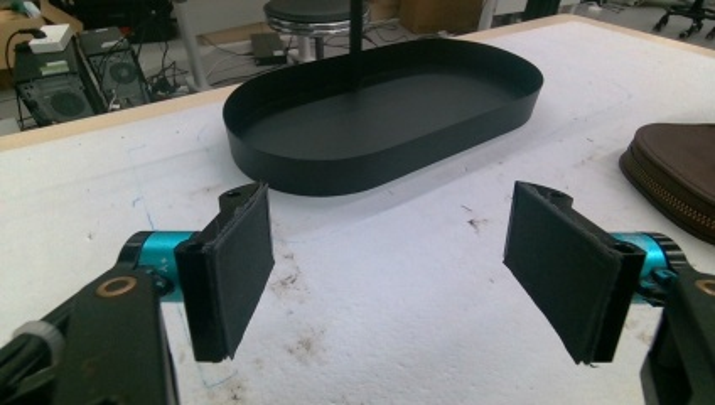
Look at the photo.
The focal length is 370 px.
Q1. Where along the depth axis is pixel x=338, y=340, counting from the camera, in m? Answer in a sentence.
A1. The camera sees pixel x=338, y=340 at a depth of 0.171 m.

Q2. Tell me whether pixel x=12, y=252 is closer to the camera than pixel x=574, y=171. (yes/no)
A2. Yes

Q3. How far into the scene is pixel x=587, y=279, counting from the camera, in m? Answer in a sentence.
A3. The camera is separated from pixel x=587, y=279 by 0.076 m.

